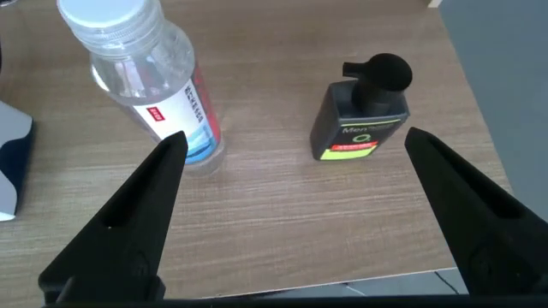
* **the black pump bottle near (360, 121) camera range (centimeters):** 24
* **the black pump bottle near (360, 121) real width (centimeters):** 7
